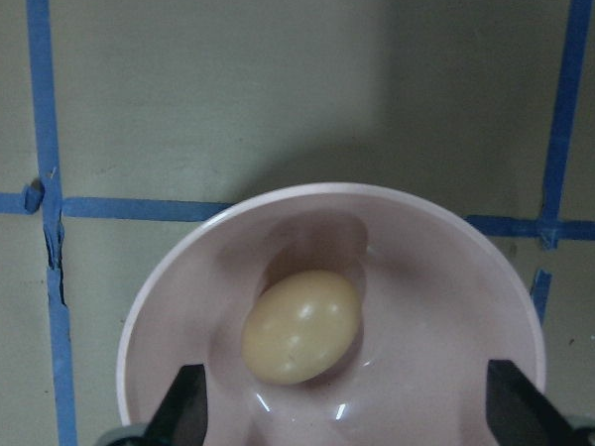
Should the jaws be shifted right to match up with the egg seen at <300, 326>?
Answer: nope
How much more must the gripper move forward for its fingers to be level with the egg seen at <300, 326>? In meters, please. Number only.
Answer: 0.029
